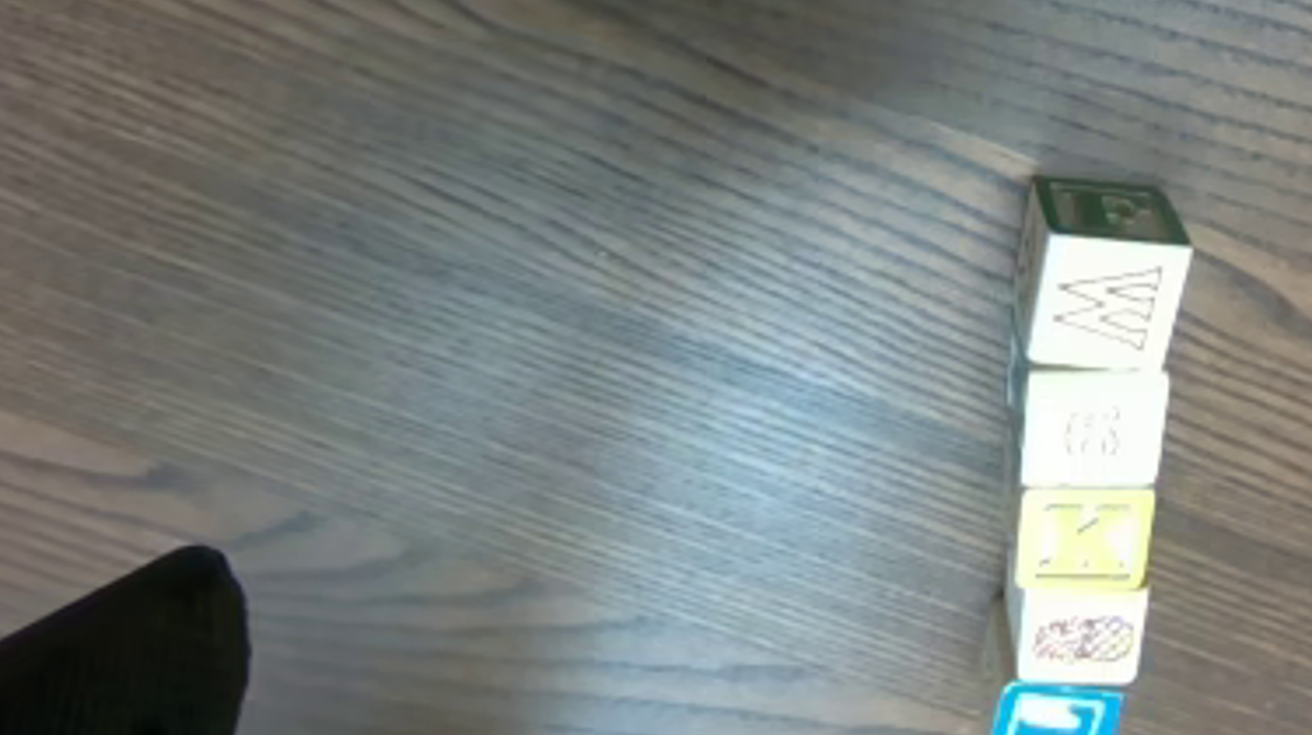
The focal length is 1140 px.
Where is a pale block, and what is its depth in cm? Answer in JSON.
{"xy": [1103, 232], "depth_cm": 23.2}
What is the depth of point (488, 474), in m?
0.296
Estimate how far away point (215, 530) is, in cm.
30.6
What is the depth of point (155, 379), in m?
0.286
